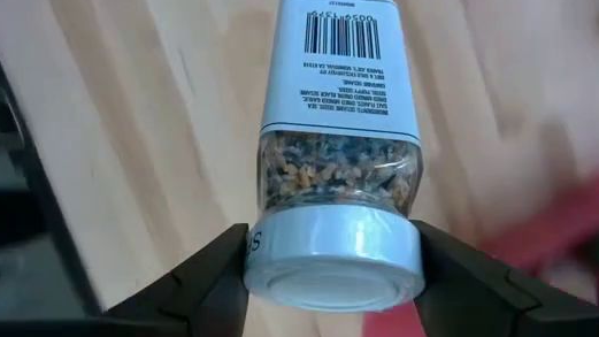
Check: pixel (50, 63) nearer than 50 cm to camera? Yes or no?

Yes.

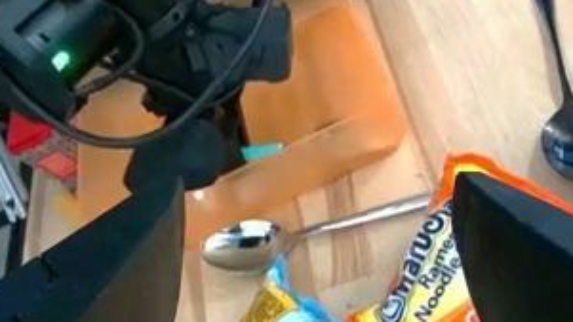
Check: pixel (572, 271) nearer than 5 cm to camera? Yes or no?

No.

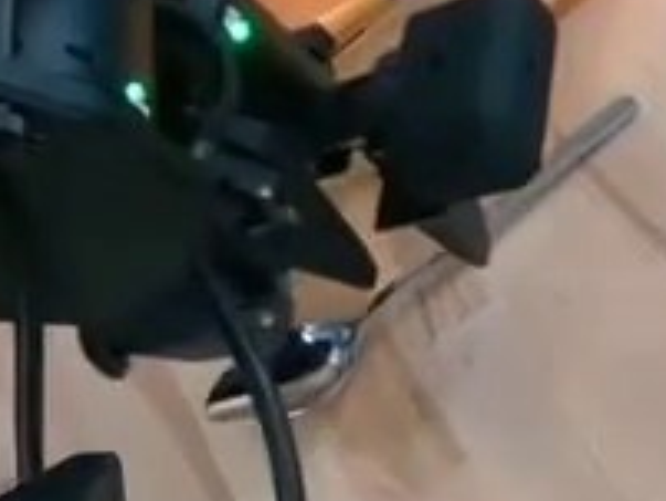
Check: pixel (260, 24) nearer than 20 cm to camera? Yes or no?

No.

